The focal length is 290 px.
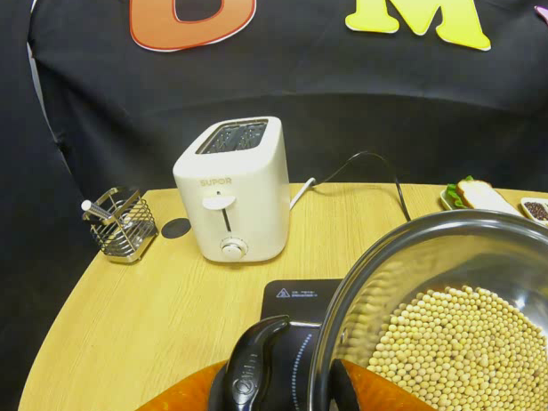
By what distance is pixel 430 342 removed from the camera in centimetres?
16.6

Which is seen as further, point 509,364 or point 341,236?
point 341,236

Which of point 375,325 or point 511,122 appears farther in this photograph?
point 511,122

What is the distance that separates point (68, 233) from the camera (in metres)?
0.566

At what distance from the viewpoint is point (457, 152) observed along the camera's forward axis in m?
0.539

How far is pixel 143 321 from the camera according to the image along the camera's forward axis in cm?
29.0

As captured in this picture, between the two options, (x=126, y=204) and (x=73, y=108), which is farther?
(x=73, y=108)

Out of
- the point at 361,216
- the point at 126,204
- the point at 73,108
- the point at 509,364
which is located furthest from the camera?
the point at 73,108

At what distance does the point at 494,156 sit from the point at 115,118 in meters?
0.871

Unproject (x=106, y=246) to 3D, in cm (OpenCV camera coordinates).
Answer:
(-25.3, 6.1, 37.0)

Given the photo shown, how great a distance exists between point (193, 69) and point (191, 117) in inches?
4.48

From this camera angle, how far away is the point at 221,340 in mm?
264

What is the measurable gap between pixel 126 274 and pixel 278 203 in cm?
25.0

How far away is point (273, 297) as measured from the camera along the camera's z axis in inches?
10.20

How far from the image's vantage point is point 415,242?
18.0 centimetres

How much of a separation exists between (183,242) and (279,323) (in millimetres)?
309

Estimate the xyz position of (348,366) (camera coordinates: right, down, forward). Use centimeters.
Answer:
(3.5, 8.8, 11.3)

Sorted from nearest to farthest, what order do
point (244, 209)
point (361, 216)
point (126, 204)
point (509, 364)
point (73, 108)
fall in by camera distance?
1. point (509, 364)
2. point (244, 209)
3. point (126, 204)
4. point (361, 216)
5. point (73, 108)

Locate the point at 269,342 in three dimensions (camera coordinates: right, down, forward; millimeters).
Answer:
(-4, 79, 131)

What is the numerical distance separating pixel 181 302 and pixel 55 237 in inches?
18.47

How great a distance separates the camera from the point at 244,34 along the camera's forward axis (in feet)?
1.471

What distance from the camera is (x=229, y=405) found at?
95 millimetres

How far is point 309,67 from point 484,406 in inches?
23.49
